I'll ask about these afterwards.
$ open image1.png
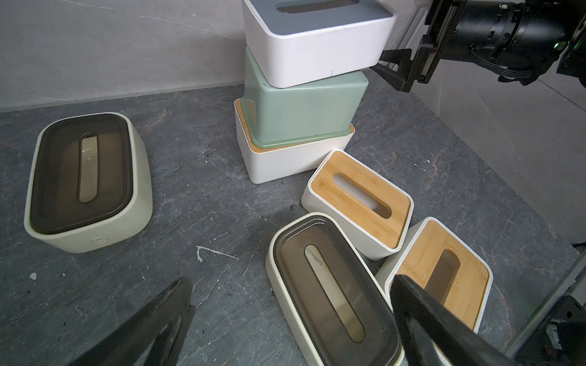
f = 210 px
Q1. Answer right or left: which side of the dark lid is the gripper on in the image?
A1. Right

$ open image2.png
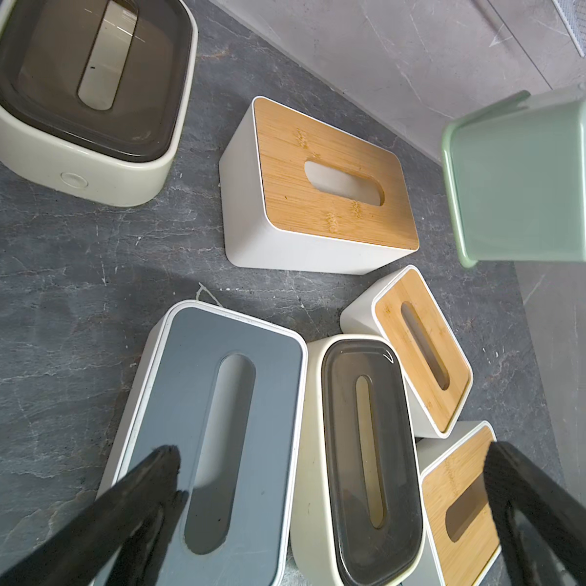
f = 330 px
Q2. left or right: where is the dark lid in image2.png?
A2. Left

